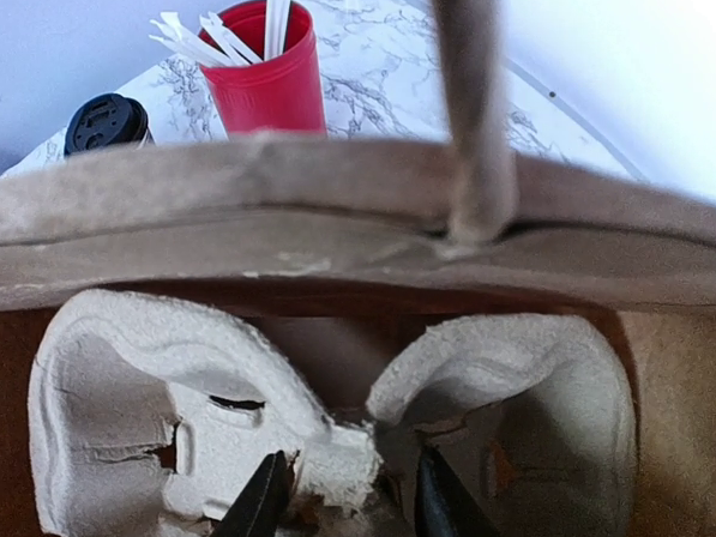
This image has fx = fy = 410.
In the depth comparison of the surface at 374,18 and the surface at 293,5, the closer one is the surface at 293,5.
The range from the camera to the surface at 572,143 is 44.7 centimeters.
From the lens, the surface at 253,31 is about 34.7 centimeters away.
As the crow flies, the surface at 572,143 to the surface at 293,5 is 35.6 centimeters.
The surface at 638,48 and the surface at 374,18 are 36.9 centimeters apart.
The estimated depth of the surface at 106,474 from the camera is 10.4 centimeters.
Of the surface at 216,344 and the surface at 638,48, the shallower in depth is the surface at 216,344.
